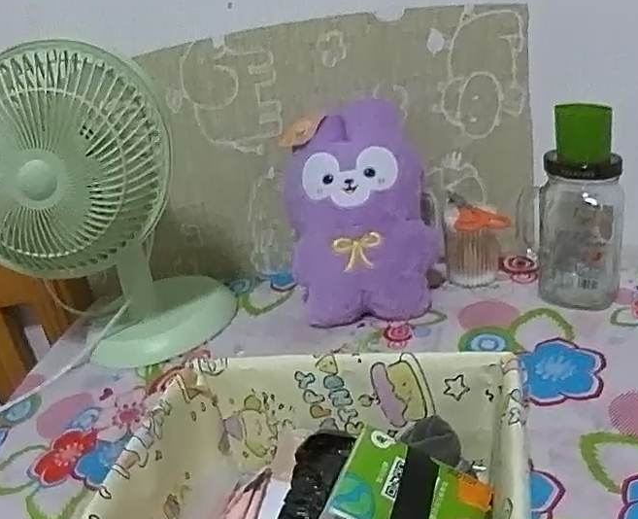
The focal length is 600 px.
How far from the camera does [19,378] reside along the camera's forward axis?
81.0 cm

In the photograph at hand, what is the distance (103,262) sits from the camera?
529 mm

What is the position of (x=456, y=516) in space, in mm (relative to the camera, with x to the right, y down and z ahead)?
(63, 119, 255)

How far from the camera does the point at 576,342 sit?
47.5cm

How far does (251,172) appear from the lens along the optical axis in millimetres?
679

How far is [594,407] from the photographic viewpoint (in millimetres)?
393

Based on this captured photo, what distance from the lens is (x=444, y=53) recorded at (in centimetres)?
59.5

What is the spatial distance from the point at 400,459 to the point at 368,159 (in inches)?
14.09

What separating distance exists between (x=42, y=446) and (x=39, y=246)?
0.17 m

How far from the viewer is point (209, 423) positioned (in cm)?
35.5

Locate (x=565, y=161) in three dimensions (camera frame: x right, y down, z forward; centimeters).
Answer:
(21.2, -9.3, 49.2)

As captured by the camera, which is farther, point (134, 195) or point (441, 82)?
point (441, 82)

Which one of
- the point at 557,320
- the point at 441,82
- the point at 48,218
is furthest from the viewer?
the point at 441,82

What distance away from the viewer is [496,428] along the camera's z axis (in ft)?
1.00

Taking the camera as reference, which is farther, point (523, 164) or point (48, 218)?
point (523, 164)

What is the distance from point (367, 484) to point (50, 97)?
1.264 feet

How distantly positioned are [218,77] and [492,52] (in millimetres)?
292

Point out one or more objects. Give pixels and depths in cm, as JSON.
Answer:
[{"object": "green desk fan", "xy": [57, 185], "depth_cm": 46.0}, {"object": "green tissue pack", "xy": [391, 486], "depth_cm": 25.9}, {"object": "purple plush toy", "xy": [362, 214], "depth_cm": 55.3}]
